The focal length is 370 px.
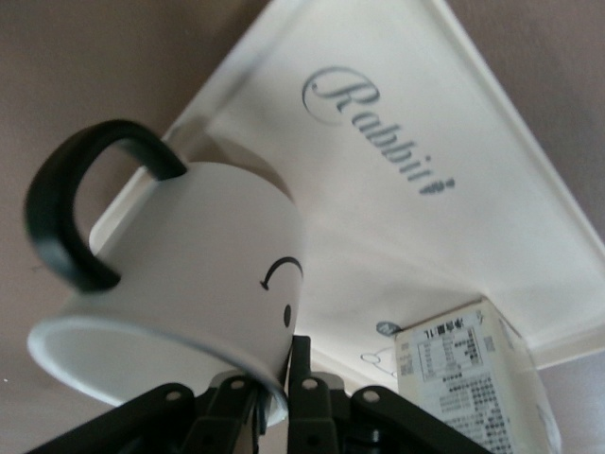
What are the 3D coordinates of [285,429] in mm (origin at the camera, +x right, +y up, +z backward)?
(-24, -234, -428)

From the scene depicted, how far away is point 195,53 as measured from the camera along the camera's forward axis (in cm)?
14.6

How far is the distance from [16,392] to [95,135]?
1.330 feet

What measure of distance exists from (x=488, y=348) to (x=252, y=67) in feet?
0.651

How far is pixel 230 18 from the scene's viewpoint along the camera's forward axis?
13.7 cm

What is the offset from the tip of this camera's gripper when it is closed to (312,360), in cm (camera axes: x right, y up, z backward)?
(1.6, -4.6, -14.1)

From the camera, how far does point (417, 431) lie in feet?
0.309

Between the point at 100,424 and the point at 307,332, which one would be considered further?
the point at 307,332

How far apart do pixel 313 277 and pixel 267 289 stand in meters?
0.096

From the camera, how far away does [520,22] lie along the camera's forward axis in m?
0.133

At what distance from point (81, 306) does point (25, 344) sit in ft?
0.902

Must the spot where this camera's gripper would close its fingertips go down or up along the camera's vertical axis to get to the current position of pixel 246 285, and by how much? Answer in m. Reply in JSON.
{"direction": "up", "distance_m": 0.043}

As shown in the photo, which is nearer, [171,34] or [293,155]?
[171,34]

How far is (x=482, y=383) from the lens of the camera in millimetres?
204

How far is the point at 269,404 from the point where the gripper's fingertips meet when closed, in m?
0.030

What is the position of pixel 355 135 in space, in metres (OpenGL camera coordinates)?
(0.023, 0.043, -0.165)

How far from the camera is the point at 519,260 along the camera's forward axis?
0.704ft

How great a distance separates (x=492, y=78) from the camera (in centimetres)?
14.4

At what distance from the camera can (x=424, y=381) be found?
22.9 centimetres

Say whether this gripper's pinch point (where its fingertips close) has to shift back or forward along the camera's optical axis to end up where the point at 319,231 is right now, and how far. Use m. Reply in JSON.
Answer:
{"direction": "forward", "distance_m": 0.042}

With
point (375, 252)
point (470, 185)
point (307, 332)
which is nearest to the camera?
point (470, 185)

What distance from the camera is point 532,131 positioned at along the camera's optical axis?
16.2 cm

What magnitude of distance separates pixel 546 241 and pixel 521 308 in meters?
0.064

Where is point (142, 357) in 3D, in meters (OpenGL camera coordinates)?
(-0.079, -0.061, -0.175)

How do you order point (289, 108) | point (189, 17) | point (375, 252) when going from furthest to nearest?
point (375, 252) > point (289, 108) > point (189, 17)

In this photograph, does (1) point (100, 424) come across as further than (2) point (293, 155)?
No

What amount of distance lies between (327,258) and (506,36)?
0.138 meters
